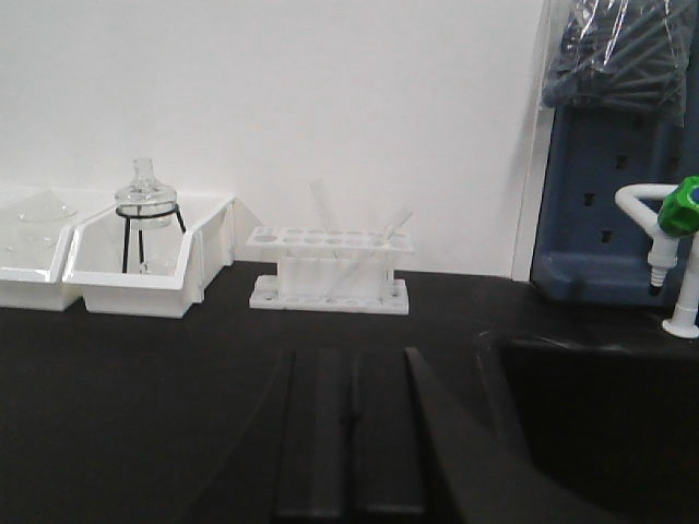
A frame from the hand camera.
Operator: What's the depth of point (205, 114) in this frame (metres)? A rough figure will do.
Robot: 0.83 m, roughly.
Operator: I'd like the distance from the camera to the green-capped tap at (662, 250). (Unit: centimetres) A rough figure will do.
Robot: Close to 67 cm.
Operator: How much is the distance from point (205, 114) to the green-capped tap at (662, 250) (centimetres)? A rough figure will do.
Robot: 65 cm or so.
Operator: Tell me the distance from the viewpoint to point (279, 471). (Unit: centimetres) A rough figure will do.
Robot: It's about 8 cm away.
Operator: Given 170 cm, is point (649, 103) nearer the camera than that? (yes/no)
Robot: Yes
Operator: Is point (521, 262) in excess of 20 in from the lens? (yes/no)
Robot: Yes
